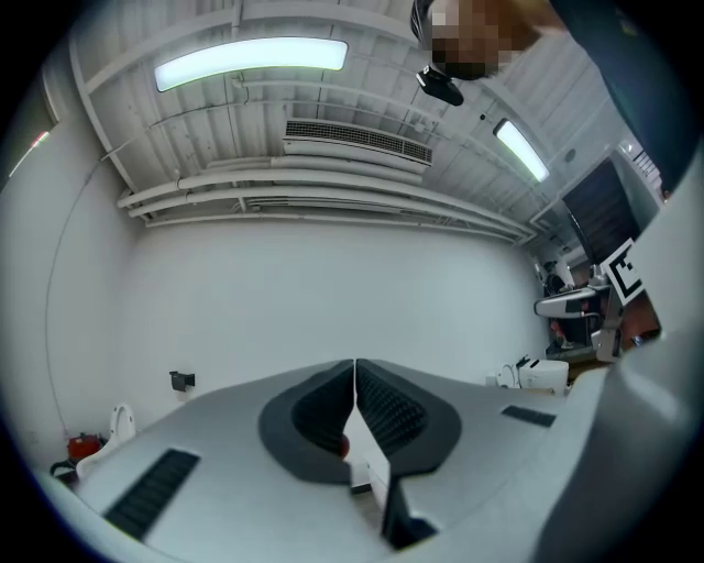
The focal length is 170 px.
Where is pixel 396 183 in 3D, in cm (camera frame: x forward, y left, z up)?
(128.7, -39.3, 84.6)

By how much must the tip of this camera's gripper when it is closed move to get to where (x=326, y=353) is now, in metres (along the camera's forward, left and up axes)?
(1.030, 0.192, -0.483)

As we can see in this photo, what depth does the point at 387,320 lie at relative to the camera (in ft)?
4.40

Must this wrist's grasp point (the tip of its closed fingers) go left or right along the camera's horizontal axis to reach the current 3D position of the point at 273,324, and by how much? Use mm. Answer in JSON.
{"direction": "left", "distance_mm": 581}

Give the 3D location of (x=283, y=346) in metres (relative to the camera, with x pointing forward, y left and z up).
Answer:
(1.088, 0.487, -0.479)

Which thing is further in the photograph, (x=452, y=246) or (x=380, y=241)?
(x=452, y=246)

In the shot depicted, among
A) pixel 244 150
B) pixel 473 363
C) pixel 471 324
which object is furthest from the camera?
pixel 471 324

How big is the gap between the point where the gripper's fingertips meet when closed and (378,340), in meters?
1.25

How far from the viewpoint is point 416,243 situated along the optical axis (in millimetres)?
1758

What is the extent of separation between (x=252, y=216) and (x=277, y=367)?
4.289ft

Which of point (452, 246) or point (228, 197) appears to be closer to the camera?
point (228, 197)

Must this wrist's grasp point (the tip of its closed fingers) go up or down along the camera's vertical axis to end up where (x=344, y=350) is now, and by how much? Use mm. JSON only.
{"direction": "down", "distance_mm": 471}

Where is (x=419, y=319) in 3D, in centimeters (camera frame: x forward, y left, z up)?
(141.0, -61.8, -35.5)

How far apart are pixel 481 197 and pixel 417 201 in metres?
1.32

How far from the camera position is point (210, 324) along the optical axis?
100.4 cm

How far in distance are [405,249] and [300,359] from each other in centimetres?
142.4

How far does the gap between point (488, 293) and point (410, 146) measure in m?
1.94

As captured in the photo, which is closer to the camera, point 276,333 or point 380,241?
point 276,333

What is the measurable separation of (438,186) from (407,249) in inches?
35.75

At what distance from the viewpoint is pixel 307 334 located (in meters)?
1.16

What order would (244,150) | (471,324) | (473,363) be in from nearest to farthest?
(244,150) < (473,363) < (471,324)

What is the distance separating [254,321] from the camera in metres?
1.10

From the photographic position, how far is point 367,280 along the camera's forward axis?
1.44 meters

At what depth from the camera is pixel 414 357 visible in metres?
1.27

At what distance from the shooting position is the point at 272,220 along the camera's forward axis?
145.6cm

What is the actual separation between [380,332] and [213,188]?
6.201ft

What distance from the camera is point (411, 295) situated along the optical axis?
1.49 m
